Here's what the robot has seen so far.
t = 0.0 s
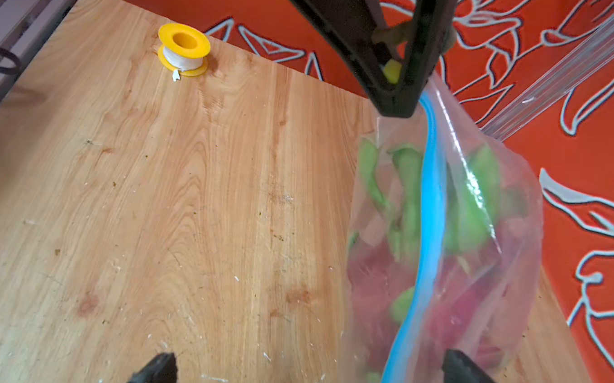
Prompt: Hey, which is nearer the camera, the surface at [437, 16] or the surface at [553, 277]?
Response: the surface at [437, 16]

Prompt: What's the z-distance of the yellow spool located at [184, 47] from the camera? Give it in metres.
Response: 0.385 meters

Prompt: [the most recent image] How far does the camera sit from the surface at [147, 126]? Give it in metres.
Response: 0.320 meters

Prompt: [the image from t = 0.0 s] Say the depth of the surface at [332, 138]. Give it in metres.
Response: 0.432 meters

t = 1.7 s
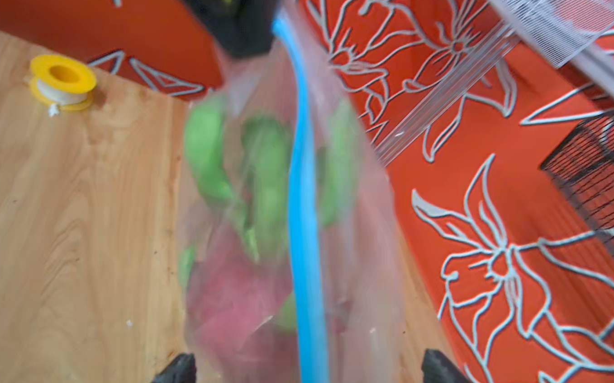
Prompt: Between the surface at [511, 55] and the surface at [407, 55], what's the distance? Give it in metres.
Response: 0.195 meters

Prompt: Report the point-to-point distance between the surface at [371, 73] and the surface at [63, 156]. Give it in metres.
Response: 0.487 meters

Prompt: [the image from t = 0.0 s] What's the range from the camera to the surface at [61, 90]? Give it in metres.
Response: 0.301 meters

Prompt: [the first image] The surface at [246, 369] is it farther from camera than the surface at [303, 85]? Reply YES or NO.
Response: NO

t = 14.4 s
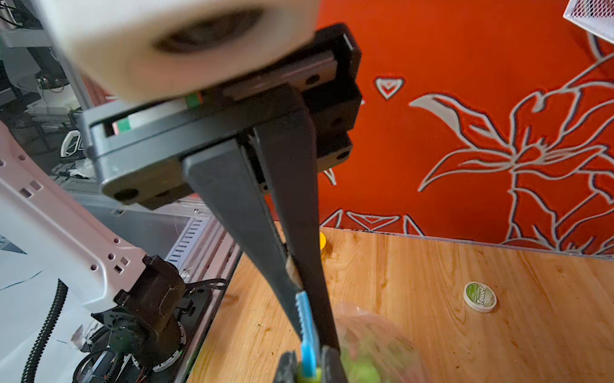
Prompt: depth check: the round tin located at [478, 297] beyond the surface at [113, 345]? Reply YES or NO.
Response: YES

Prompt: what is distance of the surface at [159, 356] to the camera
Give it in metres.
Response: 0.399 meters

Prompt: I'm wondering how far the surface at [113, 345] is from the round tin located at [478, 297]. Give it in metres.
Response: 0.519 meters

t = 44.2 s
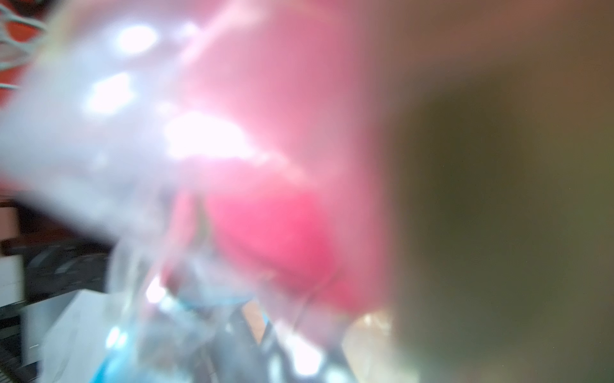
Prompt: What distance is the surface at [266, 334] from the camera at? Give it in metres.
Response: 0.212 meters

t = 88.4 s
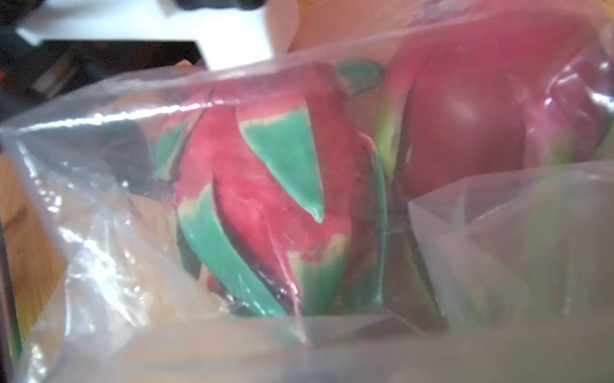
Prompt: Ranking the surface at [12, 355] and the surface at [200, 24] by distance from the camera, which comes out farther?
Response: the surface at [12, 355]

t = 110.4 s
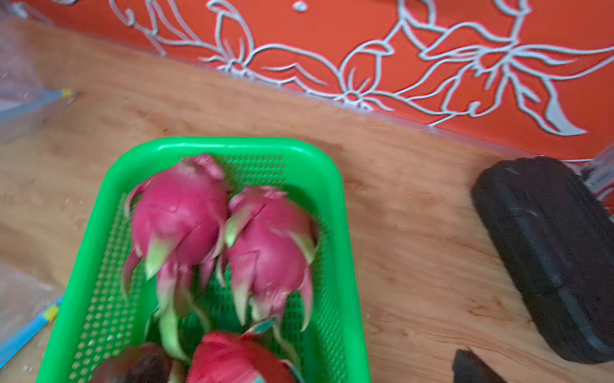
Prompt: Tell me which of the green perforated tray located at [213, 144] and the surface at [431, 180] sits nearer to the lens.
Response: the green perforated tray located at [213, 144]

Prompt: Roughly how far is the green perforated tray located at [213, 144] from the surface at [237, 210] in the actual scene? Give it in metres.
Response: 0.091 meters

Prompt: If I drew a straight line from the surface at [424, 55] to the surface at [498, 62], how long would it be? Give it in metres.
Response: 0.111 meters

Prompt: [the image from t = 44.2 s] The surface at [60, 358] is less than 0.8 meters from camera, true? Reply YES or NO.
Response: YES

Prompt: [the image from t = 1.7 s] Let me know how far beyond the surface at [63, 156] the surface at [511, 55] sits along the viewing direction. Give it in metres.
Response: 0.245 meters

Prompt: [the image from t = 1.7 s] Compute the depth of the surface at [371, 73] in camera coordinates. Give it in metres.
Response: 0.577 meters

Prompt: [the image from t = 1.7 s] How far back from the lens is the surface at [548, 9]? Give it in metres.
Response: 0.464 meters

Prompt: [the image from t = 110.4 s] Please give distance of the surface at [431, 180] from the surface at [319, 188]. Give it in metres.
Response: 0.228 meters

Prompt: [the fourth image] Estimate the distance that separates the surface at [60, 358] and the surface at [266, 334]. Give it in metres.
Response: 0.515 meters

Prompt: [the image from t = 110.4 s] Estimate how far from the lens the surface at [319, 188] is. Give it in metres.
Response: 0.382 meters

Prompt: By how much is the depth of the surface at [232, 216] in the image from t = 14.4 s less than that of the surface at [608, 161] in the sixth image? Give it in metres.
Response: 0.426 meters

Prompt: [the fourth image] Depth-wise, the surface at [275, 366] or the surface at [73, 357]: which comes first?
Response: the surface at [275, 366]

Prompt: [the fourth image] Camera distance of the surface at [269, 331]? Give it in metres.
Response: 0.211 meters

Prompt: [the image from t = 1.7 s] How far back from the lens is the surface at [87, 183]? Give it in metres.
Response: 0.319 meters

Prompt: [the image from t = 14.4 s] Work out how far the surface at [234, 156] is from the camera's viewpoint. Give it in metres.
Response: 0.102 meters

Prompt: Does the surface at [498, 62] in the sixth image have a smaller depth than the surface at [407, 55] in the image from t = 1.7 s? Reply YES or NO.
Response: YES

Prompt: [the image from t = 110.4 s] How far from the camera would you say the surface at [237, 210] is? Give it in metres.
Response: 0.341 meters

